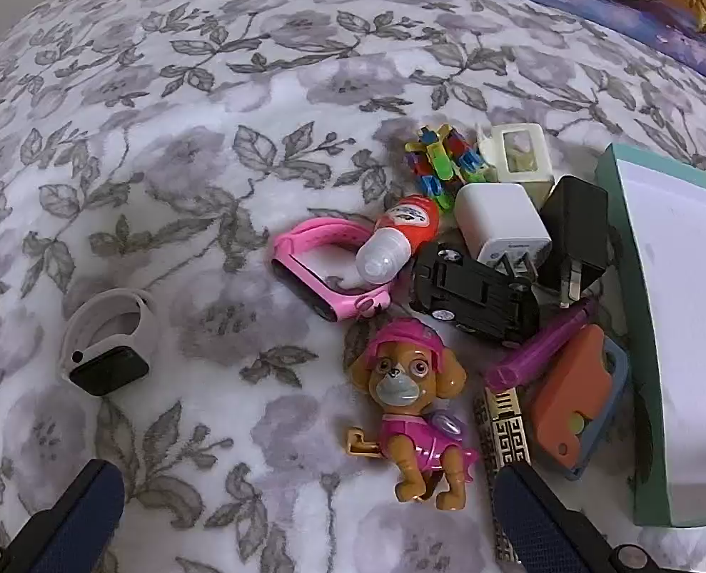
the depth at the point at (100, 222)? 0.245 metres
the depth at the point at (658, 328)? 0.214 metres
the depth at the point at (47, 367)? 0.200 metres
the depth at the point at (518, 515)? 0.090 metres
